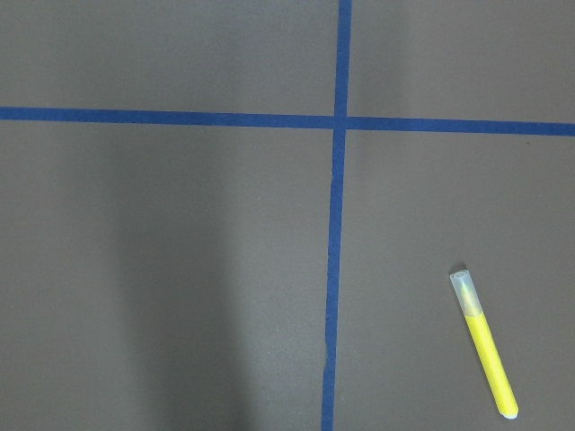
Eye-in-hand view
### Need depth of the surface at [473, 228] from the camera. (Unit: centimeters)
34.4cm

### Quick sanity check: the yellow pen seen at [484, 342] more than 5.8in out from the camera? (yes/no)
yes

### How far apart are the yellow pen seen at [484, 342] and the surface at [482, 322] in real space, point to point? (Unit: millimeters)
17mm

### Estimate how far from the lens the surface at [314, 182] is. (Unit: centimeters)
33.7cm

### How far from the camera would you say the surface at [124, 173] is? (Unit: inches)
13.1in

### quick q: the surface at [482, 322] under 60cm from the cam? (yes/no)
yes

